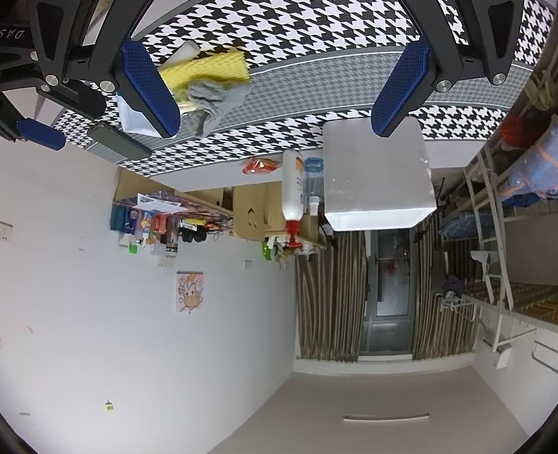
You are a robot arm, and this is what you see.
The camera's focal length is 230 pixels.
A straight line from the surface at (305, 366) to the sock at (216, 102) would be 4.52 m long.
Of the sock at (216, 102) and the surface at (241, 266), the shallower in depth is the sock at (216, 102).
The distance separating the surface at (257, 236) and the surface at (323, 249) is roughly 2.59 m.
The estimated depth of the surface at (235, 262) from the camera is 2.29 m.
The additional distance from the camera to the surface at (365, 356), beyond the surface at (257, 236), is 1.97 m.
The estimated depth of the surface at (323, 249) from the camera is 3.87 m.
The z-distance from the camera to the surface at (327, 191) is 0.33 m.
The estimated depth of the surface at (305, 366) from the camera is 3.76 m.
